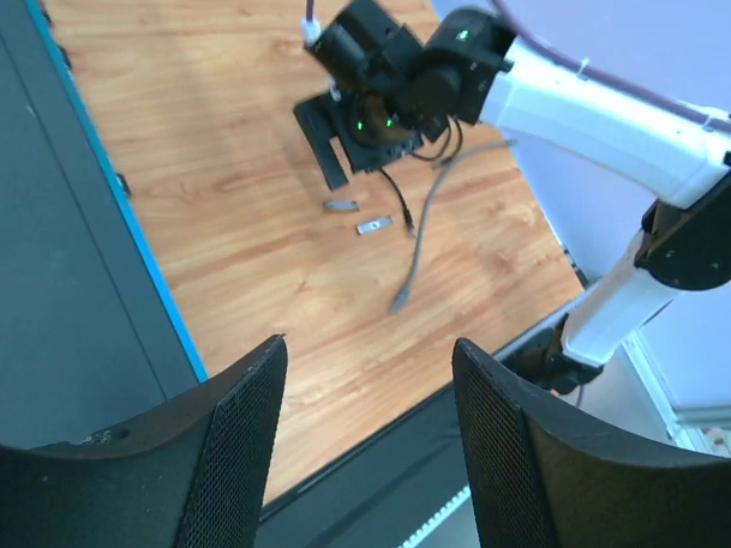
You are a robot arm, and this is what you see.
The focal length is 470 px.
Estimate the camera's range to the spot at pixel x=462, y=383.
131 millimetres
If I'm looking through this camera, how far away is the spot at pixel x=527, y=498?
79 millimetres
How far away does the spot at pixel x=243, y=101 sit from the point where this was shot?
646 millimetres
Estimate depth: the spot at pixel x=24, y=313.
190 millimetres
